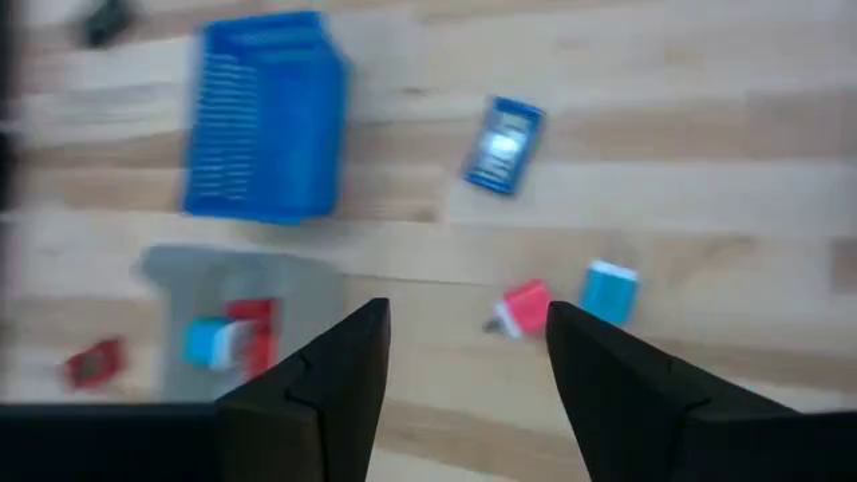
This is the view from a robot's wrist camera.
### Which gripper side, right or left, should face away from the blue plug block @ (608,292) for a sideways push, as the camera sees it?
left

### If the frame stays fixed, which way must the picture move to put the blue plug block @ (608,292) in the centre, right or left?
left

